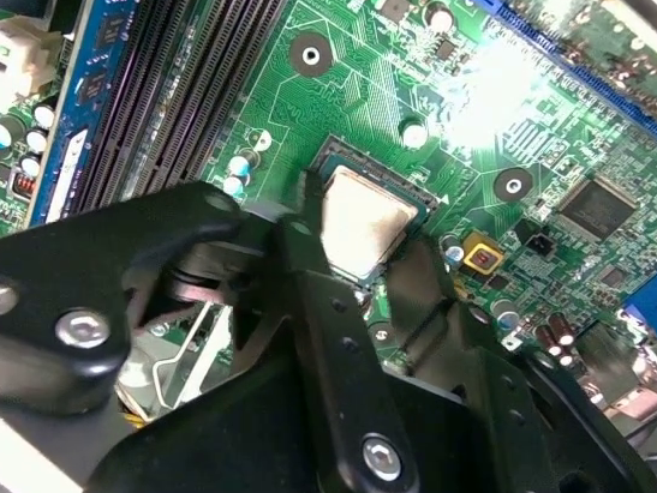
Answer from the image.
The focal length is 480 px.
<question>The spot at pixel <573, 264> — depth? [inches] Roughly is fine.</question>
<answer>About 7 in</answer>
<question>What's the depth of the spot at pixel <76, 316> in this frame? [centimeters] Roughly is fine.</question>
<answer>About 7 cm</answer>
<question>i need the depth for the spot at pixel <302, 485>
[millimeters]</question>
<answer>About 62 mm</answer>
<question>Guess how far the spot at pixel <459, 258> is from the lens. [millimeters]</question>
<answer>About 160 mm</answer>
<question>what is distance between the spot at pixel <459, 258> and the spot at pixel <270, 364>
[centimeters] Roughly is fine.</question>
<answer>About 10 cm</answer>
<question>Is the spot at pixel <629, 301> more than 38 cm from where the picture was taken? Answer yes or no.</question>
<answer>No</answer>
